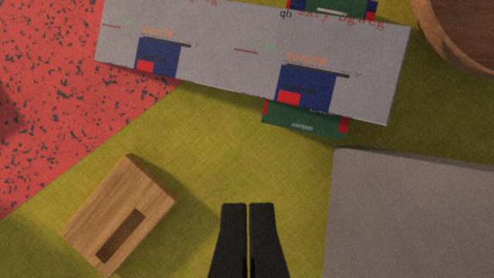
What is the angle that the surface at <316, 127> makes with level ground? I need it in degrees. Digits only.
0

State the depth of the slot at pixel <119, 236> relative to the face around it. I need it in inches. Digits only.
0.5

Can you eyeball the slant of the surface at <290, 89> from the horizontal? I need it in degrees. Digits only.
15

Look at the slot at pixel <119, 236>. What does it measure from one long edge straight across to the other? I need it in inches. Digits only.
0.4

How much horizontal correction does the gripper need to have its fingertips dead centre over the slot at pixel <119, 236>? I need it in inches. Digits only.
5.1

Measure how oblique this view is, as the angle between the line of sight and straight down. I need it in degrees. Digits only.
9

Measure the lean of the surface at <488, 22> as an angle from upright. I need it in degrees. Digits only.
90

